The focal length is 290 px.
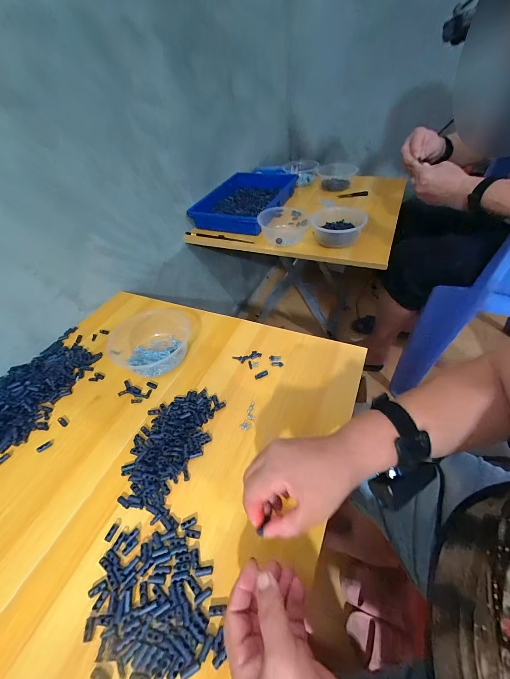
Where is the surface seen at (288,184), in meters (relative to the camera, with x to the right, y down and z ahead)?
(0.100, -0.464, 0.858)

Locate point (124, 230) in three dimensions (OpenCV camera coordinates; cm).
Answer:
(-28.9, -24.2, 63.6)

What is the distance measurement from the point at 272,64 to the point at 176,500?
0.922 m

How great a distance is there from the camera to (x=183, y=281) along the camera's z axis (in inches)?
33.65

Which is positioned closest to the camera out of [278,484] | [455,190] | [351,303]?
[278,484]

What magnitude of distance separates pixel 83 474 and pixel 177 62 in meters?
0.943

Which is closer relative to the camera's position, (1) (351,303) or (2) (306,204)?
(2) (306,204)

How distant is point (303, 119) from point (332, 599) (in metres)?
1.343

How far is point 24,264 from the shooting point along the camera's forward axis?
50.4 centimetres

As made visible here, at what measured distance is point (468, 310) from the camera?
2.153 ft

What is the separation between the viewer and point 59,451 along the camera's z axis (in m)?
0.413

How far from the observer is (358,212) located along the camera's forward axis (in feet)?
2.330

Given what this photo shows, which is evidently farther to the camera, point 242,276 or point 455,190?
point 242,276

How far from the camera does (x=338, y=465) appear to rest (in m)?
0.261

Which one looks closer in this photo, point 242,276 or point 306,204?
point 306,204

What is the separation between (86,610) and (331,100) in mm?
1130

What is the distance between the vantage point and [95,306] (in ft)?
2.041

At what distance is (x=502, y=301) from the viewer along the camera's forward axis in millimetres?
624

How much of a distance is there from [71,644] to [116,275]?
59.7cm

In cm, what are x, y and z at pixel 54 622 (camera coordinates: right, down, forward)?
(-20.1, 28.3, 28.8)

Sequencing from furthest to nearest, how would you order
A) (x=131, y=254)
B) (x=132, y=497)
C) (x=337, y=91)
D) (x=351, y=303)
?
1. (x=351, y=303)
2. (x=337, y=91)
3. (x=131, y=254)
4. (x=132, y=497)

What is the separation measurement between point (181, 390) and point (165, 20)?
0.792 meters

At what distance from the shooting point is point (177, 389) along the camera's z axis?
46.7 centimetres
